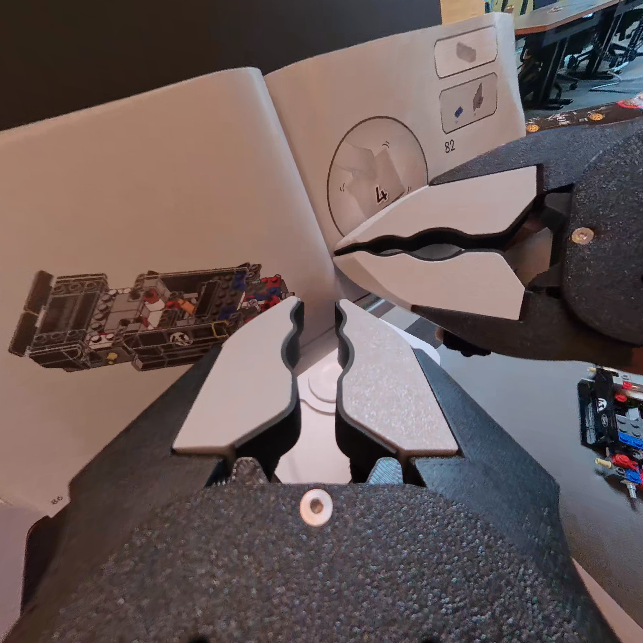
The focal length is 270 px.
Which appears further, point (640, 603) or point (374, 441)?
point (640, 603)

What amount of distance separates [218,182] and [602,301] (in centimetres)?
14.7

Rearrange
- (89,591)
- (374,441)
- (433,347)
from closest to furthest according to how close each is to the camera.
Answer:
(89,591) < (374,441) < (433,347)

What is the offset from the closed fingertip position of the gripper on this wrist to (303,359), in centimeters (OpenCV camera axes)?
(-0.9, 3.2, 1.2)

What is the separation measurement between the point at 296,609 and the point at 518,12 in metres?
6.691

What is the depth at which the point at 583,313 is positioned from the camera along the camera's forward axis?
9.1cm

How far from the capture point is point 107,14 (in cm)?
9.7

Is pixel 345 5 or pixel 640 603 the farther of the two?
pixel 640 603

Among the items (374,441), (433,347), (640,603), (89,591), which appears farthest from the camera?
(433,347)

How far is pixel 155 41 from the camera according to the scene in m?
0.103

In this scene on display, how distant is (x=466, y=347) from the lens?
0.419ft

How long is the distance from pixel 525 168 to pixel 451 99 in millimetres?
87

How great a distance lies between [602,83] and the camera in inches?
120.46

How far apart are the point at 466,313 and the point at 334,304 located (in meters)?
0.069

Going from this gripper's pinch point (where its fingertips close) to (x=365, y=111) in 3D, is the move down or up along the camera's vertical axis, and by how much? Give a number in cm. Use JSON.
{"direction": "up", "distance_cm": 9.9}

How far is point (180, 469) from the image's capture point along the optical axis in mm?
58

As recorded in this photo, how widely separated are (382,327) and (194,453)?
74 mm

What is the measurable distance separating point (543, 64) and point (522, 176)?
4403mm

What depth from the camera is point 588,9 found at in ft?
6.934

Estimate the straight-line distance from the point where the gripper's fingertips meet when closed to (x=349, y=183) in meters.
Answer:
0.067

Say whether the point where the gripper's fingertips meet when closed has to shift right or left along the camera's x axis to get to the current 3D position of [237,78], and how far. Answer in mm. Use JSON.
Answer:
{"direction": "left", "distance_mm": 33}

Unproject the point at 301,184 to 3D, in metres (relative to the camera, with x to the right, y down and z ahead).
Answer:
(-0.010, -0.067, 0.133)

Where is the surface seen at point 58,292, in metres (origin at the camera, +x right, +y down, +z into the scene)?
(-0.097, -0.011, 0.099)

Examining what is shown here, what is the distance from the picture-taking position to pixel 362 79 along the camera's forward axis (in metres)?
0.135

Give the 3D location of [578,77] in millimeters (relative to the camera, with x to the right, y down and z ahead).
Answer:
(3163, -3006, 3324)

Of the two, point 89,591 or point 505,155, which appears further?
point 505,155

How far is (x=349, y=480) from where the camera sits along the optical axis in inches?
9.93
